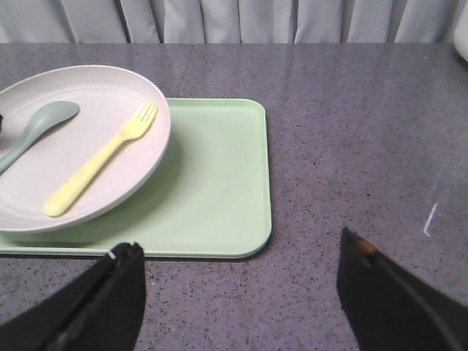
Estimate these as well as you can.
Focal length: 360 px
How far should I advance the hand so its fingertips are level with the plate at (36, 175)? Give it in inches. 10.7 in
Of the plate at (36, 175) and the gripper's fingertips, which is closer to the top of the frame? the plate at (36, 175)
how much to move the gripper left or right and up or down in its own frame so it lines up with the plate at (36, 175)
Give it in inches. left by 8.7 in; down by 3.1 in
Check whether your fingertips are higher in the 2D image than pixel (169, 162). no
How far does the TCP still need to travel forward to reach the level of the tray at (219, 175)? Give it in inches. 10.9 in
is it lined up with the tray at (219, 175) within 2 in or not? no
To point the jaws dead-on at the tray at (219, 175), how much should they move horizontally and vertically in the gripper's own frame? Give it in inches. left by 0.7 in; down by 3.2 in
